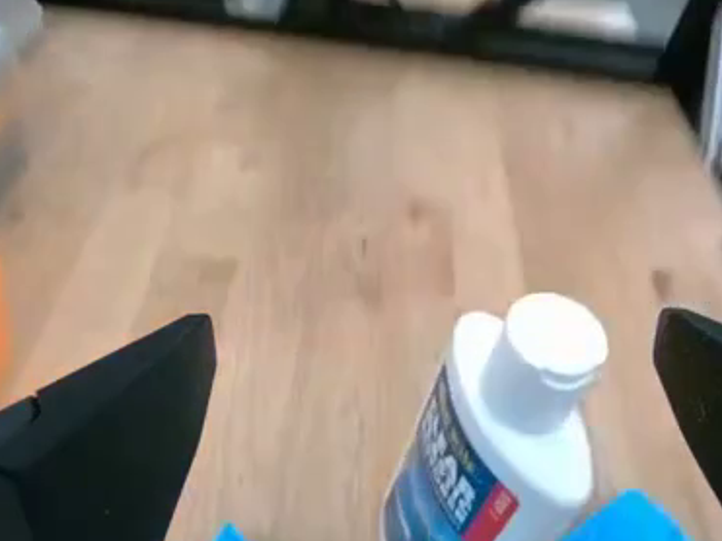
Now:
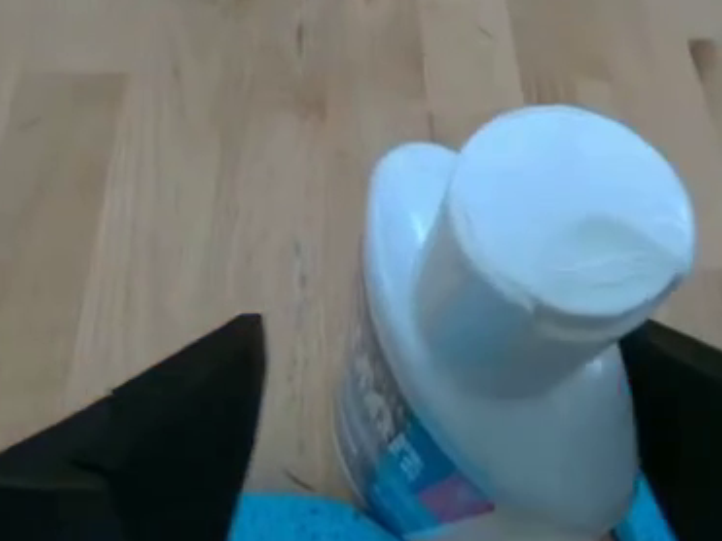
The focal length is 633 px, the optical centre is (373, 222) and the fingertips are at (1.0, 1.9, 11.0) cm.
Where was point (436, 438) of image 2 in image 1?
[489, 464]
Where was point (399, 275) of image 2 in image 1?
[467, 376]
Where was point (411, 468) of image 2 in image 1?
[463, 507]
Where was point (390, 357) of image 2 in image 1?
[464, 421]
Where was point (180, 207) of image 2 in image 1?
[271, 362]
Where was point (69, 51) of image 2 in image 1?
[196, 241]
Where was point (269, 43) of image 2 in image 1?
[341, 249]
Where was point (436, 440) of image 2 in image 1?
[489, 466]
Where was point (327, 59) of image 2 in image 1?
[383, 263]
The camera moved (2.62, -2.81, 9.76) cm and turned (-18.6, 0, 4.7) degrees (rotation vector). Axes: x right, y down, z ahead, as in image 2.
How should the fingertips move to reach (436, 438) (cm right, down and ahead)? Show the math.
Match in image 1: (489, 464)
Lens distortion: small
Corrected for the turn = (489, 464) rotated by (18.6, 0, -4.7) degrees = (492, 238)
Shift in y = 238 − 438 = -200 px
Pixels from centre = 238 − 222 = 16 px
Depth = (focal length × move down − pixels from centre × move ahead) ÷ shift = (633 × (-2.81) − 16 × 9.76) ÷ (-200) = (-1778.73 − 156.16) ÷ (-200) = -1934.89 ÷ (-200) = 9.7 cm
Right of the camera = (x − centre x) × depth ÷ focal length = (436 − 373) × 9.7 ÷ 633 = 1.0 cm
Down from the camera = (y − centre y) × depth ÷ focal length = (438 − 222) × 9.7 ÷ 633 = 3.3 cm
Offset = (right, down, depth) − fingertips = (1.0, 3.3, 9.7) − (1.0, 1.9, 11.0) = (0.0, 1.4, -1.3) cm
Is that point where the fingertips would close? yes
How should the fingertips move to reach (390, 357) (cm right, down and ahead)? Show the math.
Match in image 1: (464, 421)
Lens distortion: small
Corrected for the turn = (464, 421) rotated by (18.6, 0, -4.7) degrees = (467, 202)
Shift in y = 202 − 357 = -155 px
Pixels from centre = 202 − 222 = -20 px
Depth = (focal length × move down − pixels from centre × move ahead) ÷ shift = (633 × (-2.81) − (-20) × 9.76) ÷ (-155) = (-1778.73 − (-195.2)) ÷ (-155) = -1583.53 ÷ (-155) = 10.2 cm
Right of the camera = (x − centre x) × depth ÷ focal length = (390 − 373) × 10.2 ÷ 633 = 0.3 cm
Down from the camera = (y − centre y) × depth ÷ focal length = (357 − 222) × 10.2 ÷ 633 = 2.2 cm
Offset = (right, down, depth) − fingertips = (0.3, 2.2, 10.2) − (1.0, 1.9, 11.0) = (-0.7, 0.3, -0.8) cm
Is that point where the fingertips would close? yes
